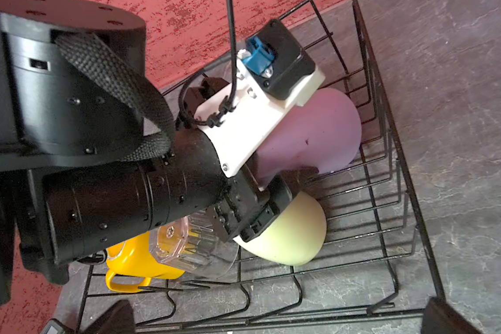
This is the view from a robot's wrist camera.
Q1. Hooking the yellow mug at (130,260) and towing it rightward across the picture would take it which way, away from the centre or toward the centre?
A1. toward the centre

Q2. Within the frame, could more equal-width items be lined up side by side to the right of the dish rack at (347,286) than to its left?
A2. no

